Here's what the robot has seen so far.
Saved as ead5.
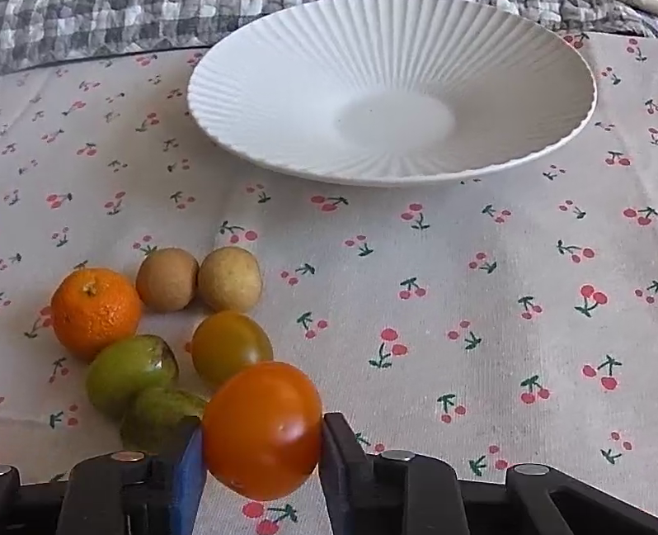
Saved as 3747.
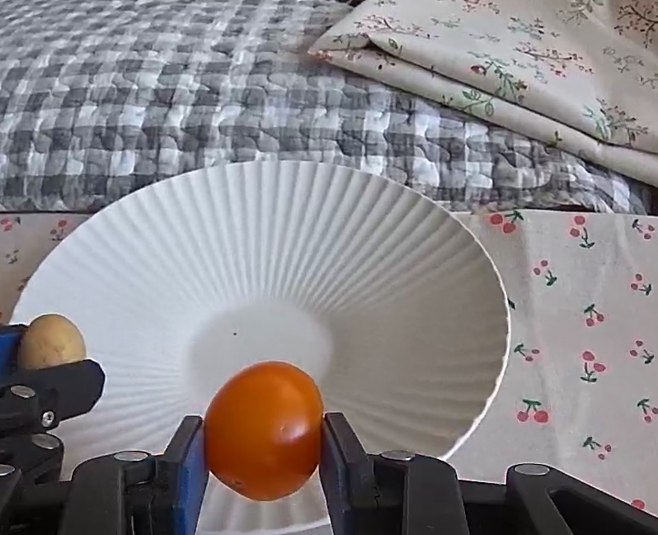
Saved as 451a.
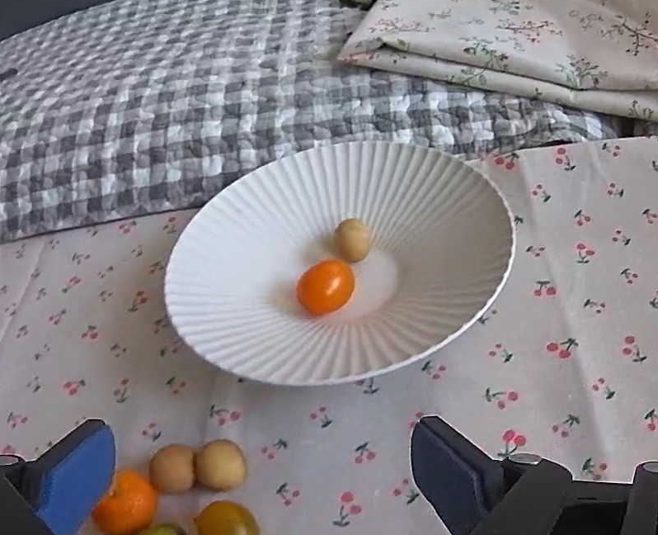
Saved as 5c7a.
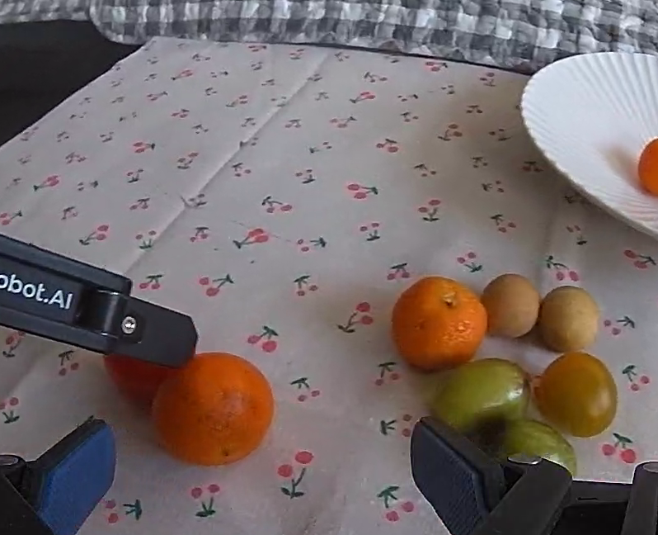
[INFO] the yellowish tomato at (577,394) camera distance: 20.9 cm
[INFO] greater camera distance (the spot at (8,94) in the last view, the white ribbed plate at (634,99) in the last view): the spot at (8,94) in the last view
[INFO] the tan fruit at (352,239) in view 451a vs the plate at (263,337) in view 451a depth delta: 5.4 cm
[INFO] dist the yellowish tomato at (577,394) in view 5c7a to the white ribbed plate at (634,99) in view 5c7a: 24.2 cm
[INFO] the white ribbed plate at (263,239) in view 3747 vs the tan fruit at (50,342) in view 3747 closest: the tan fruit
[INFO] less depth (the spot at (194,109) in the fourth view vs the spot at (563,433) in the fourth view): the spot at (563,433) in the fourth view
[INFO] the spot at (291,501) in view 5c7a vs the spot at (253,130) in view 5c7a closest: the spot at (291,501) in view 5c7a
